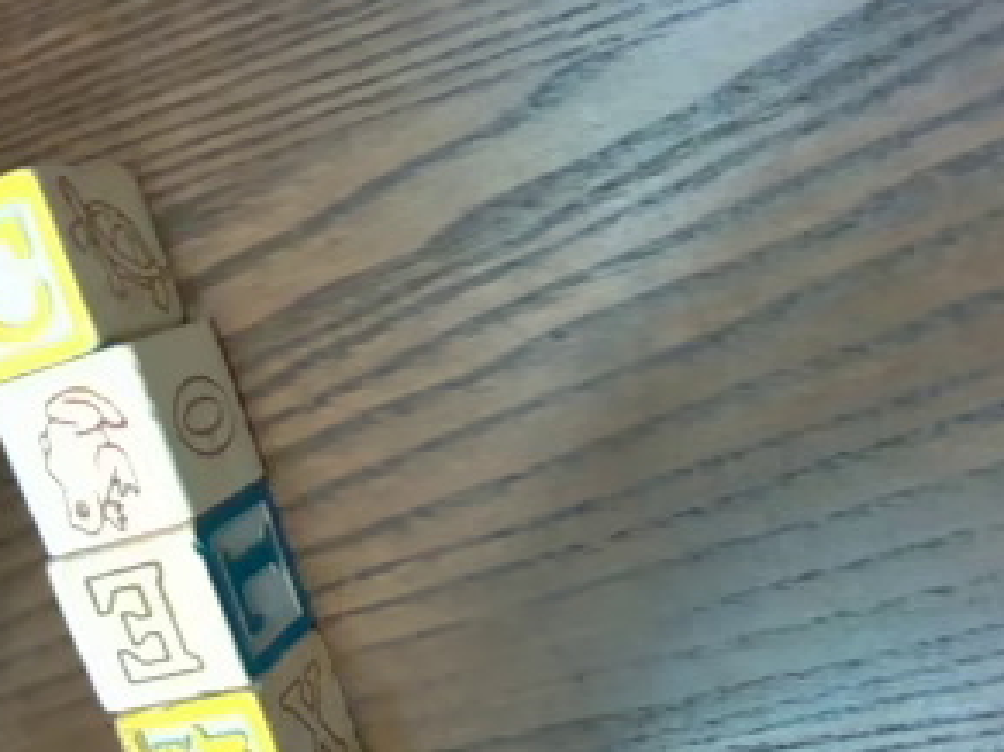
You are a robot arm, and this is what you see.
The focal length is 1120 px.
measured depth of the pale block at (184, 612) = 18.8 centimeters
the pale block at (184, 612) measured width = 4.0 centimeters
